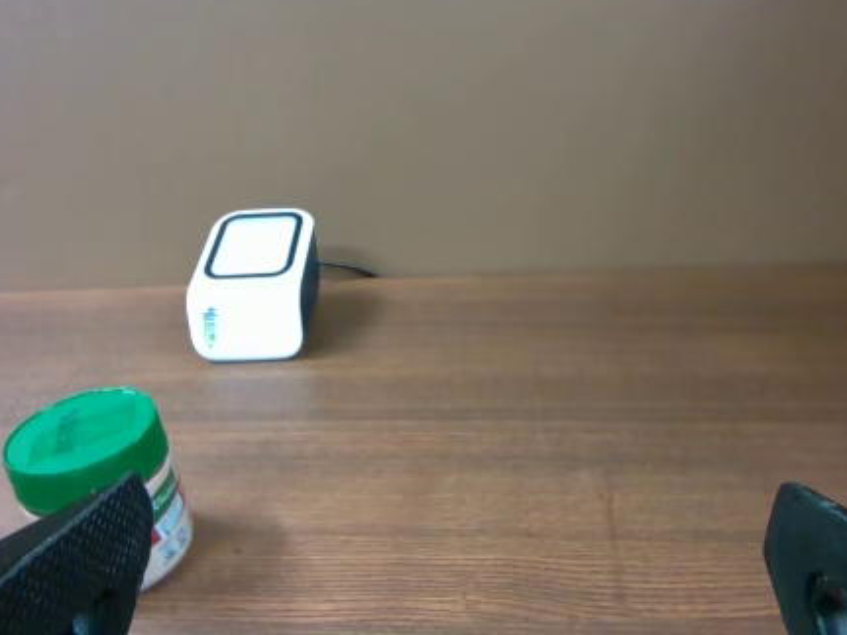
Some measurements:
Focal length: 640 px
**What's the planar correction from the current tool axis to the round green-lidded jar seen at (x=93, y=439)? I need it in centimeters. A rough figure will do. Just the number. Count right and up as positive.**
(-17, -12)

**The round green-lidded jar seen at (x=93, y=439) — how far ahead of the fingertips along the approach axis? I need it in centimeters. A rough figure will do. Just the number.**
16

